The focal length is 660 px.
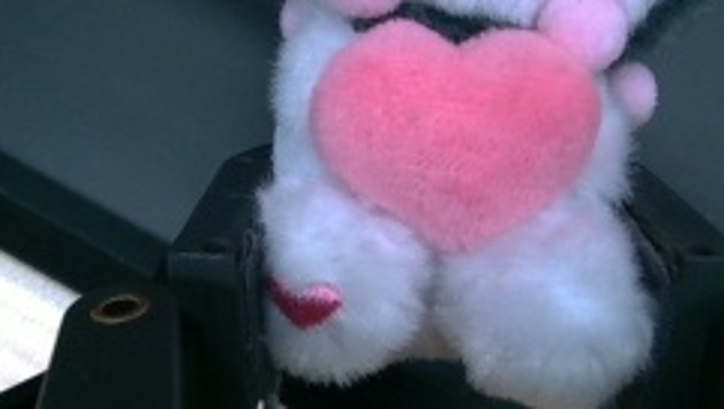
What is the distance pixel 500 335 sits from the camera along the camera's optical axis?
0.205ft

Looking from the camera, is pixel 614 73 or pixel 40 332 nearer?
pixel 614 73

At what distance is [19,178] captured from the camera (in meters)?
0.143

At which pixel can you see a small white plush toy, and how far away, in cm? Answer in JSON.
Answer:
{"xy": [458, 136], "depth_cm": 5.6}

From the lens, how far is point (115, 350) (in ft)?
0.205

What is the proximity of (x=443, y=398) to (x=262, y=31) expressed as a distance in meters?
0.088

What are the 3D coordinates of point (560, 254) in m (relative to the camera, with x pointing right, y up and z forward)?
(0.019, -0.005, 0.061)

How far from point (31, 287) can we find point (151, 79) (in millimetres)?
52

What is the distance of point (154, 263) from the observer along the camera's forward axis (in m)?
0.140

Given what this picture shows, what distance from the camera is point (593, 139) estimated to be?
61mm

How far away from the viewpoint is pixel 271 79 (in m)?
0.143

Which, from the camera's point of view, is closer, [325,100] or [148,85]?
[325,100]

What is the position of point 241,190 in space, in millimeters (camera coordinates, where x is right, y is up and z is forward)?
(-16, 2, 88)

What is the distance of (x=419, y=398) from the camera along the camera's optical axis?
13.8 cm

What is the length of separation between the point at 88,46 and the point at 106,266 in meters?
0.049

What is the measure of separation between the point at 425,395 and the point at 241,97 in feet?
0.245

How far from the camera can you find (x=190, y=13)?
0.471 ft
